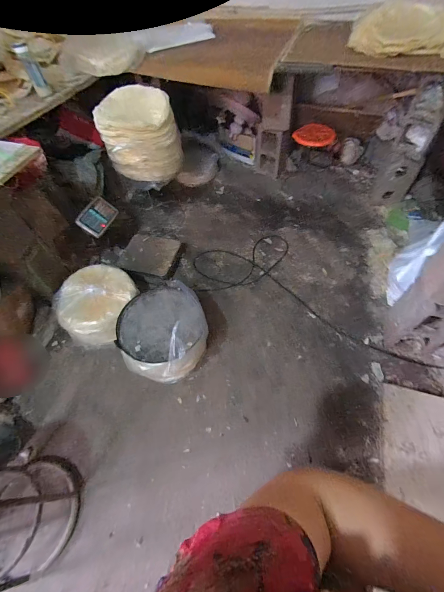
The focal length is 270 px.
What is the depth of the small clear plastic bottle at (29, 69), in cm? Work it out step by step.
Opposite edges: (17, 42), (47, 96)
Actual span ~ 30.2 cm
Apparent span = sqrt((47 - 17)**2 + (96 - 42)**2) = 62 px
Depth = focal length * actual span / apparent span = 270 * 30.2 / 62 = 131.5 cm
